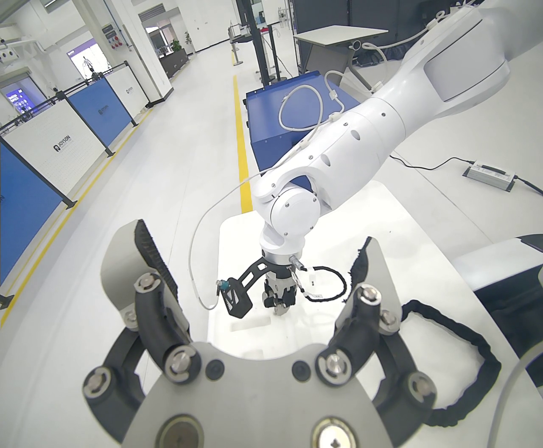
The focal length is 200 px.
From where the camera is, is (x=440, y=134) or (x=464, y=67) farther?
(x=440, y=134)

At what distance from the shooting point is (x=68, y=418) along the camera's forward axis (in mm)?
964

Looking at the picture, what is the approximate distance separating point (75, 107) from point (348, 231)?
4393 millimetres

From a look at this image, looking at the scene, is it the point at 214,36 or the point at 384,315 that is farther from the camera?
the point at 214,36

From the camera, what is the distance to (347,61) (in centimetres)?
187.6

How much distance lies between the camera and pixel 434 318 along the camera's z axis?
1.284 ft

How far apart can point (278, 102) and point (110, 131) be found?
13.745 feet

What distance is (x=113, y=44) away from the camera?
4061mm

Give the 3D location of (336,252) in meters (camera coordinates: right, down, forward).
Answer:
(0.216, 0.069, 0.570)

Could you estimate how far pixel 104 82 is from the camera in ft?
11.907

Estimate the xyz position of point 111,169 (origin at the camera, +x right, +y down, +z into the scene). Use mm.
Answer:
(-2344, -912, 3113)

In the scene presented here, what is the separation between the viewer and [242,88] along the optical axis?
397.6cm

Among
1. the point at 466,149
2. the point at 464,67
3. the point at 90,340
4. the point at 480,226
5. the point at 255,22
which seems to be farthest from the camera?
the point at 255,22

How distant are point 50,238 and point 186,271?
216.2 cm

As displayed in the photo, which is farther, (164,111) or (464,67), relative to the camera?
(164,111)

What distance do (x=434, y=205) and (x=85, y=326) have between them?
2.512 m

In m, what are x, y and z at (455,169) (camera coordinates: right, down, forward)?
(1.442, -0.429, 1.408)

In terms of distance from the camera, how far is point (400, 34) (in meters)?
2.979

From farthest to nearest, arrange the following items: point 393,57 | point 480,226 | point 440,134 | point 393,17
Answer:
point 393,57, point 393,17, point 440,134, point 480,226

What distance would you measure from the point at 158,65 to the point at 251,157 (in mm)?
4899

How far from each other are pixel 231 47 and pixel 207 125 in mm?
4708

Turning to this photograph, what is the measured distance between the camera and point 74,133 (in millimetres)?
2895

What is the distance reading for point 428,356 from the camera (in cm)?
36.2
